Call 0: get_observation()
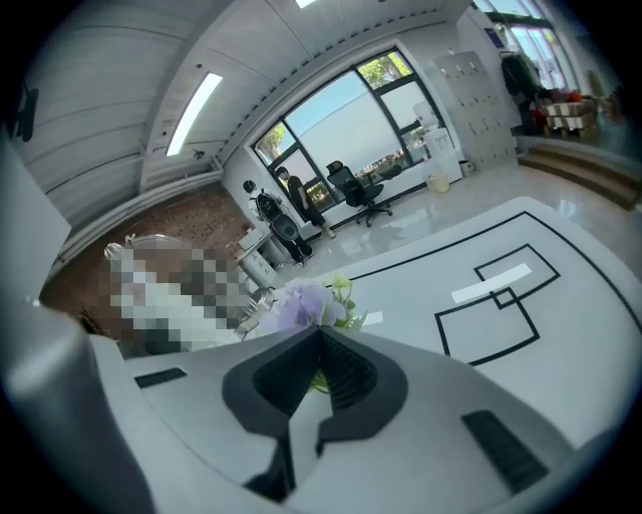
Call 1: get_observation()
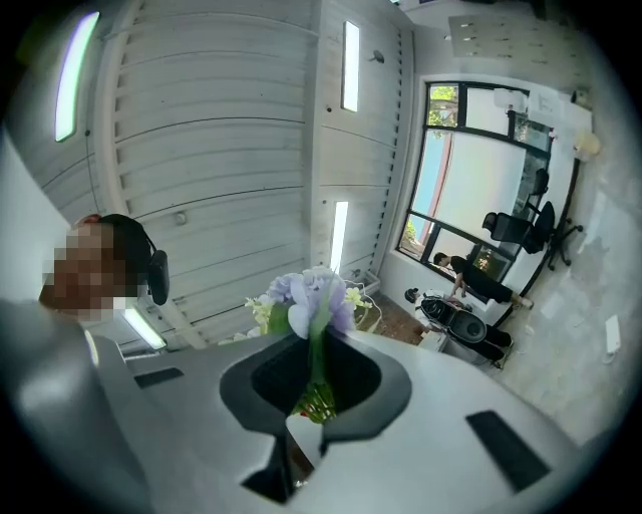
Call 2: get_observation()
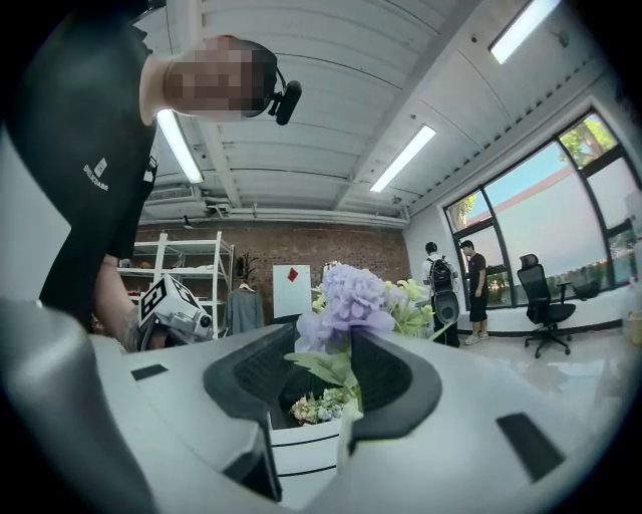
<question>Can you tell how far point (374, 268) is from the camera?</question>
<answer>It's roughly 3.12m from the lens.</answer>
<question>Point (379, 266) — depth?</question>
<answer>Approximately 3.17m.</answer>
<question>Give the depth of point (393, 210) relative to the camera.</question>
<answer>Maybe 3.41m.</answer>
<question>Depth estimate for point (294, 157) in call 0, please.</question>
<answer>Roughly 2.78m from the viewpoint.</answer>
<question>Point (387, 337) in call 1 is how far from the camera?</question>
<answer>2.61m.</answer>
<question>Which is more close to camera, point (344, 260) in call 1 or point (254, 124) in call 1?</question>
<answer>Pretty sure it's point (254, 124) in call 1.</answer>
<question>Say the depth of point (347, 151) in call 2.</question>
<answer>The depth is 1.83m.</answer>
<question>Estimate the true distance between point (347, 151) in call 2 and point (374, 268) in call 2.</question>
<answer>Close to 2.27m.</answer>
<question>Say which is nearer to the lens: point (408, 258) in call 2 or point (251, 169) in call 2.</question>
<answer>Point (251, 169) in call 2 is closer to the camera.</answer>
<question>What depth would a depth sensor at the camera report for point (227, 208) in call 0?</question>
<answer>3.08m or so.</answer>
